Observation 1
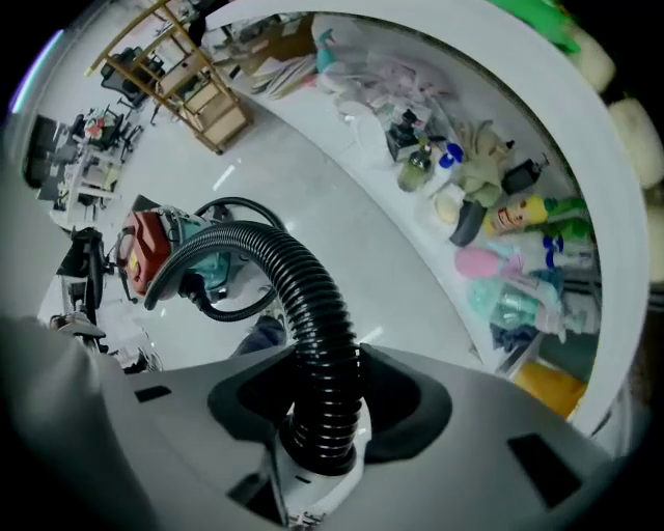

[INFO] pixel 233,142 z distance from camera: 65.7cm.
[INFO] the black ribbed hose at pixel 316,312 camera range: 9.6cm.
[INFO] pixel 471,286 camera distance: 36.1cm.
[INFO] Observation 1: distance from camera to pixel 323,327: 9.4cm.
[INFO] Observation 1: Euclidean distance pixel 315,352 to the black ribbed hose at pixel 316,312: 2.5cm.
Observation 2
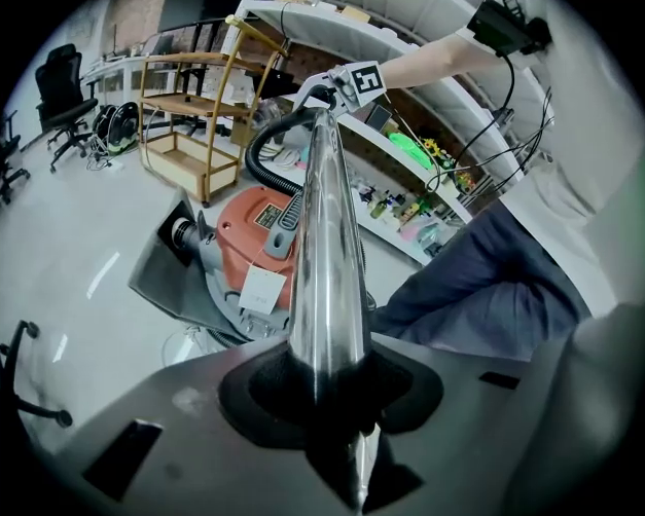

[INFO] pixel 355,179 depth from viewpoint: 101.2cm.
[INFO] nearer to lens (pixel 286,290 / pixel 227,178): Pixel 286,290.
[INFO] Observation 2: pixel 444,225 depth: 83.2cm.
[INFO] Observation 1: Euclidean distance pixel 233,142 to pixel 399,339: 129.5cm.
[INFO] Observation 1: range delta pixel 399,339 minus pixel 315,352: 48.5cm.
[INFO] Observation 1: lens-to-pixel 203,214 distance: 62.8cm.
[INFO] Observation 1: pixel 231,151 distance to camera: 66.0cm.
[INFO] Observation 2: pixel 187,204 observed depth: 22.2cm.
